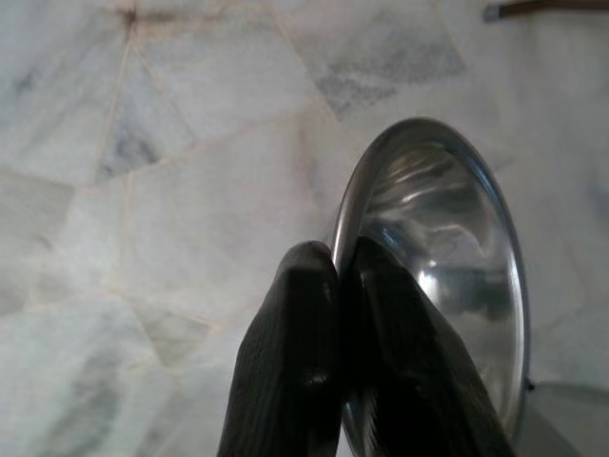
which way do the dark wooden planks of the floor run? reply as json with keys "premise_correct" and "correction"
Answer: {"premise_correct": false, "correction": "the floor isn't dark wooden planks, it's pale, marble-like stone in irregular pieces"}
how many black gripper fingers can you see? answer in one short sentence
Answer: there are two black gripper fingers.
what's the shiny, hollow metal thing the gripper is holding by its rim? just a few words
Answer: a metal bowl
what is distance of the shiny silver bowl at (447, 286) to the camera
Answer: 16.8 cm
